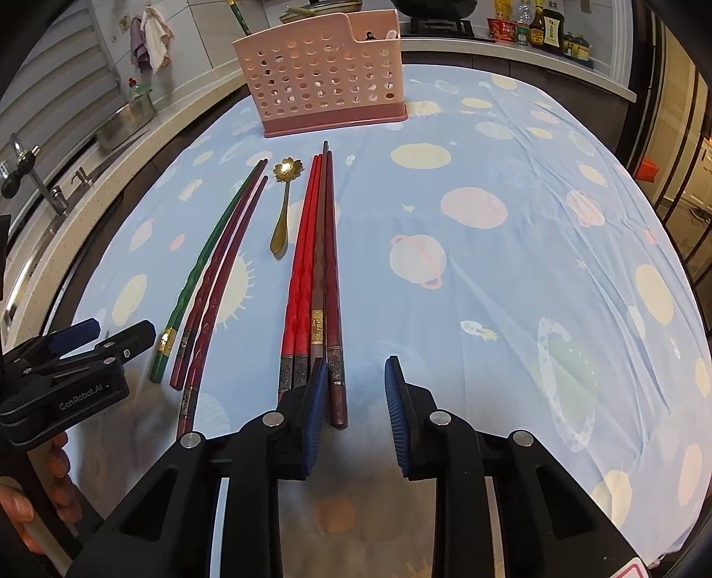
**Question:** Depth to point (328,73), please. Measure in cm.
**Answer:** Approx. 22.3 centimetres

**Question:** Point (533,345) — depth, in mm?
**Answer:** Approx. 120 millimetres

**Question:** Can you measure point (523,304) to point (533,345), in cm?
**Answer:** Approx. 2.5 centimetres

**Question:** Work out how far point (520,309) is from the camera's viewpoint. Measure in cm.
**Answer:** Approx. 13.2 centimetres

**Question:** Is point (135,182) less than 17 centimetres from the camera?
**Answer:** No

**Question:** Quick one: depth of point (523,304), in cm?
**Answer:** Approx. 13.3 centimetres

